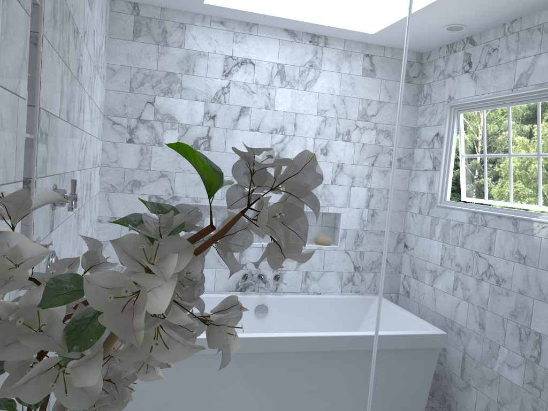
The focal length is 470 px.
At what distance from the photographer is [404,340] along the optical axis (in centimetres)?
386

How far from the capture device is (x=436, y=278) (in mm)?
4475

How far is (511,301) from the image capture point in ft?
12.5

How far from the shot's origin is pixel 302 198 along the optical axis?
1.33 ft

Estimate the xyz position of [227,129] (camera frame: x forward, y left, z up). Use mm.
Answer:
(5540, 547, 884)

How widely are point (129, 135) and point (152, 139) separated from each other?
27 centimetres

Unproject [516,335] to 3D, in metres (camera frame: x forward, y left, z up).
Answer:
(3.62, -1.85, -0.99)

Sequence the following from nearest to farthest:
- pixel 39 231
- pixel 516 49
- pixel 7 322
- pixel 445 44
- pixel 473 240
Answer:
pixel 7 322, pixel 39 231, pixel 473 240, pixel 516 49, pixel 445 44

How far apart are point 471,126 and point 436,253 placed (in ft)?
4.81

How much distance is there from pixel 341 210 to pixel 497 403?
7.86ft

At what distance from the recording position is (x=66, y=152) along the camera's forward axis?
424 centimetres

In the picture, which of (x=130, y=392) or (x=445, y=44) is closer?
(x=130, y=392)

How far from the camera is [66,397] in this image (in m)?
0.37

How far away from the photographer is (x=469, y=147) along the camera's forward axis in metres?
4.99

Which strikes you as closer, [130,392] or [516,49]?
[130,392]

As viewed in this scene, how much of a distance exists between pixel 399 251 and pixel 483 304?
116cm

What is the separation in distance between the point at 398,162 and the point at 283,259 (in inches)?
206

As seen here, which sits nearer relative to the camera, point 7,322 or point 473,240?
point 7,322

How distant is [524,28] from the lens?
488 centimetres

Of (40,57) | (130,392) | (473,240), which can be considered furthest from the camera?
(473,240)

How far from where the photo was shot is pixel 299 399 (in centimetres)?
368

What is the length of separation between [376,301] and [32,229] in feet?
10.4

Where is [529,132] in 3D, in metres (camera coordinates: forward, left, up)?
(4.56, -2.46, 0.70)
